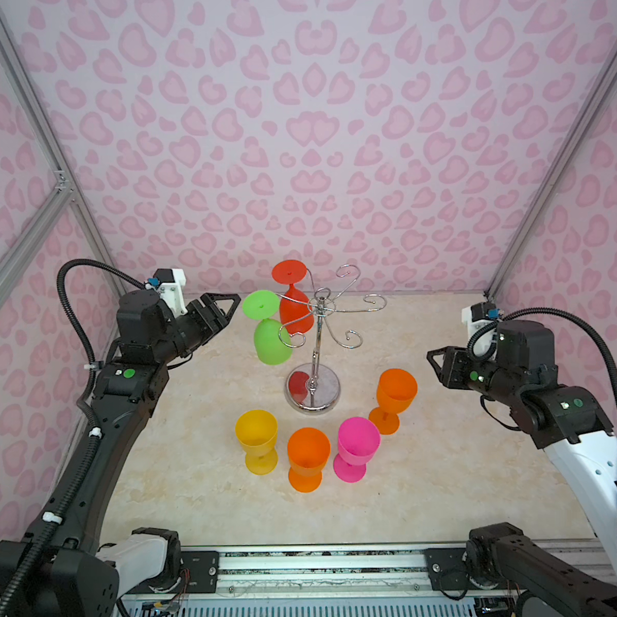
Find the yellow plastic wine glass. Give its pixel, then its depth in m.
(257, 435), 0.832 m
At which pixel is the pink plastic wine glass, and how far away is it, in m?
(358, 439), 0.805 m
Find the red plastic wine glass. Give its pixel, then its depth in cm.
(298, 316), 74.2 cm
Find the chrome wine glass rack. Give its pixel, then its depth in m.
(307, 385), 1.005 m
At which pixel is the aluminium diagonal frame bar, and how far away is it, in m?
(60, 192), 0.906 m
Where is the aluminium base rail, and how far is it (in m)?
(310, 572), 0.762 m
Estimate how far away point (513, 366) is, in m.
0.535
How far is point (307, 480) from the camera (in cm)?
86.0
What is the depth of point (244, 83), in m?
0.815
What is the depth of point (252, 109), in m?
0.855
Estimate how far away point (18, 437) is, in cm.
80.7
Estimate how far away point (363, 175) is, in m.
0.974
